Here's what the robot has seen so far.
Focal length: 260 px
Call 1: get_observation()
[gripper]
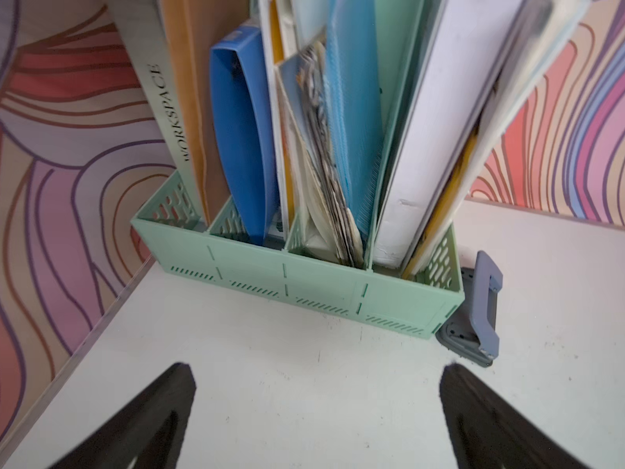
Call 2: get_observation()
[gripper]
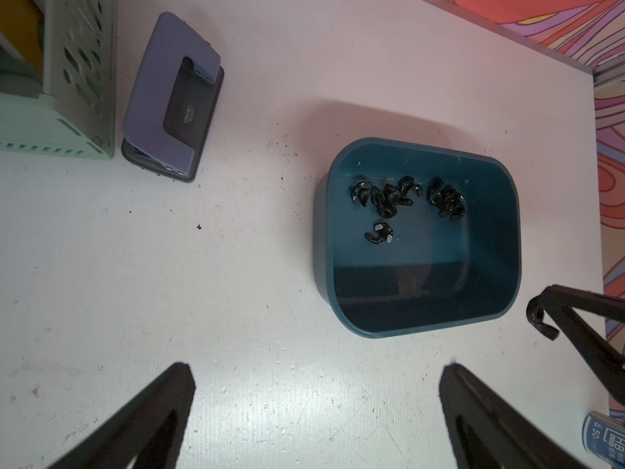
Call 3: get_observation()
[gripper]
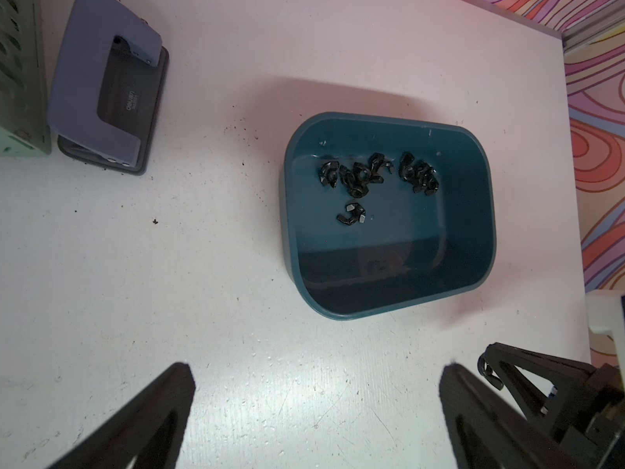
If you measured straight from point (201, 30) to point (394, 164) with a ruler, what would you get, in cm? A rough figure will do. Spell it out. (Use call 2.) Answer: twenty-two centimetres
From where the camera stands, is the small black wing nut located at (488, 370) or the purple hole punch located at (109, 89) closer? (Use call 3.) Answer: the purple hole punch
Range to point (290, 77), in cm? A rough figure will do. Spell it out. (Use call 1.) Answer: sixteen centimetres
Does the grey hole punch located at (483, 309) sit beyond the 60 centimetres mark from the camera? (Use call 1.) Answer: no
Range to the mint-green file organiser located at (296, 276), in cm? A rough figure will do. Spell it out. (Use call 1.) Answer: twenty-six centimetres
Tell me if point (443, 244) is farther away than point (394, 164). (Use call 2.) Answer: yes
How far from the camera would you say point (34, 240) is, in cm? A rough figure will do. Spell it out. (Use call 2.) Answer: twenty centimetres
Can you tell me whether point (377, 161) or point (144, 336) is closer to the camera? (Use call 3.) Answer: point (144, 336)
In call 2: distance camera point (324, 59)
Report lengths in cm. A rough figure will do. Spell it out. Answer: twenty-nine centimetres
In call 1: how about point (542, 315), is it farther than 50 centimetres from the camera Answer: no
